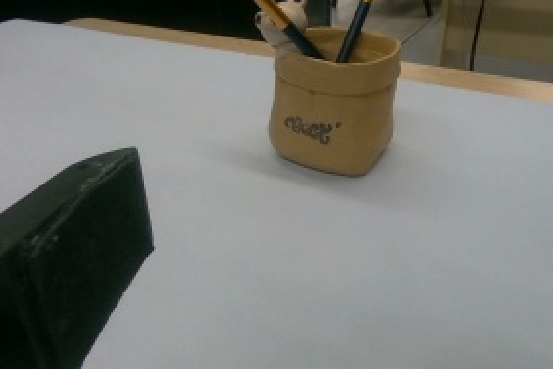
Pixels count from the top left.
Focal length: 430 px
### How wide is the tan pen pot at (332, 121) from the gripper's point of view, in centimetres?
7.3 cm

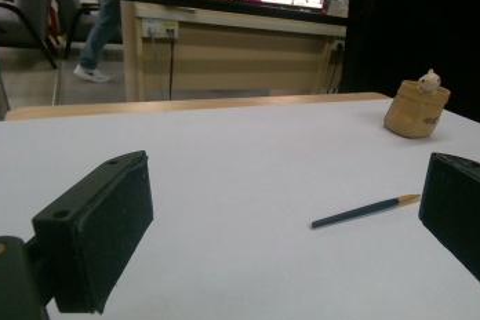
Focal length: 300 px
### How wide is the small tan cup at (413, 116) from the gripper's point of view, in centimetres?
7.4 cm

